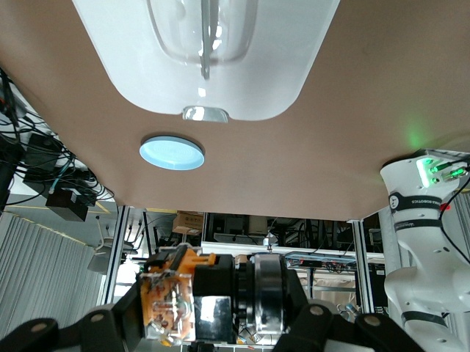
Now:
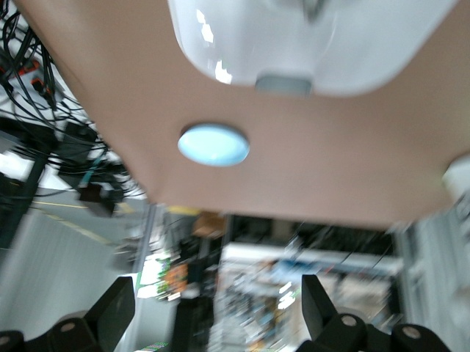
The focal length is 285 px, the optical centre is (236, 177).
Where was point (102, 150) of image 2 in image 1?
[68, 159]
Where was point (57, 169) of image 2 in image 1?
[24, 177]
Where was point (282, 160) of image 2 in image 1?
[238, 165]
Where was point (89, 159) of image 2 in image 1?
[58, 166]
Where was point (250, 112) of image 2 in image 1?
[201, 125]
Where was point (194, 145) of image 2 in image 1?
[155, 153]
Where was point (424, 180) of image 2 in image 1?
[367, 179]
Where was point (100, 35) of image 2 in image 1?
[54, 63]
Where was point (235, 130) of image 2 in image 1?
[190, 140]
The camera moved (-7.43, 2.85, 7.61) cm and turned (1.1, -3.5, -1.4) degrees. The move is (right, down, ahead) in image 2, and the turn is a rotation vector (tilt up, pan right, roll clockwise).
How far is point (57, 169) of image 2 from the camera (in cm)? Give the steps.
In image 1: (24, 177)
Lens distortion: small
Without the rotation = (24, 177) rotated by (-1.1, 3.5, 1.4) degrees = (50, 178)
Shift in y = 178 - 169 = 9 px, too small to triangulate
Depth ≈ 96.8 cm
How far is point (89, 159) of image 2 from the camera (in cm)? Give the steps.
In image 1: (58, 166)
Lens distortion: small
Without the rotation = (58, 166) rotated by (-1.1, 3.5, 1.4) degrees = (82, 168)
Shift in y = 168 - 159 = 9 px, too small to triangulate
Depth ≈ 93.4 cm
